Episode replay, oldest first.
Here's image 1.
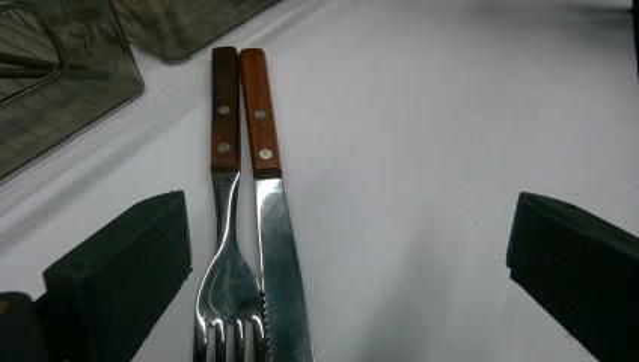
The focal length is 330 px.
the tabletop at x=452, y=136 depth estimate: 184mm.
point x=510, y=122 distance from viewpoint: 196mm.
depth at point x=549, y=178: 170mm.
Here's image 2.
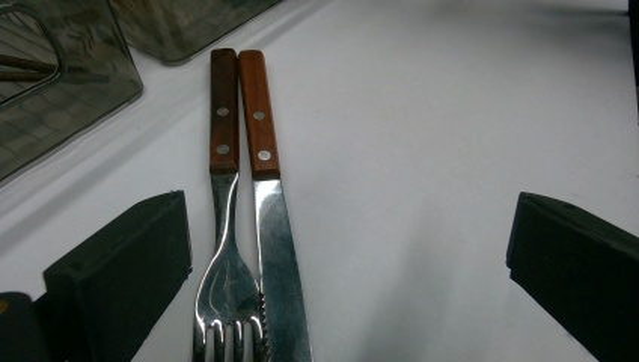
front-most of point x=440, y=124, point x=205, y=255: Point x=205, y=255.
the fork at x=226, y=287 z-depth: 122mm.
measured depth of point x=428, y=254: 139mm.
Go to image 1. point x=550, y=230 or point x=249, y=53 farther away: Point x=249, y=53.
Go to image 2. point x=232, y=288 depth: 122mm.
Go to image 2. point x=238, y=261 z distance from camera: 128mm.
